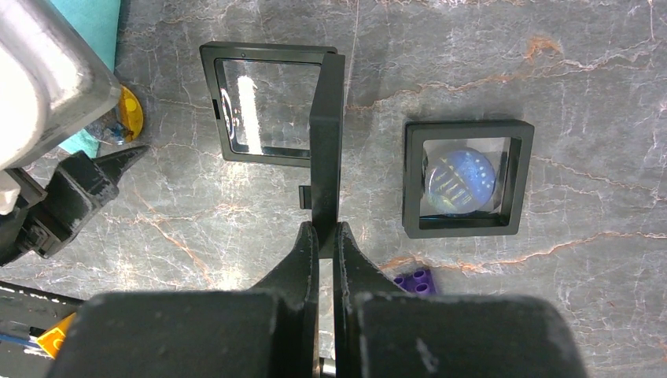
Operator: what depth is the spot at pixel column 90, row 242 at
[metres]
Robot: approx. 0.276 metres
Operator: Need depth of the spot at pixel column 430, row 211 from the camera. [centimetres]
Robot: approx. 21.9 centimetres
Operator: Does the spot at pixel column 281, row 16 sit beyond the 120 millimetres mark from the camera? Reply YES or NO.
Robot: YES
